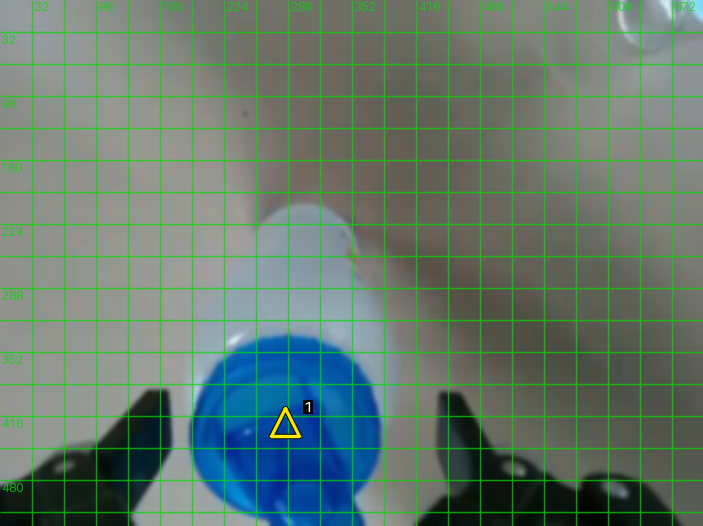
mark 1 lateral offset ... left: 0.5 cm
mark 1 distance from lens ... 13.5 cm
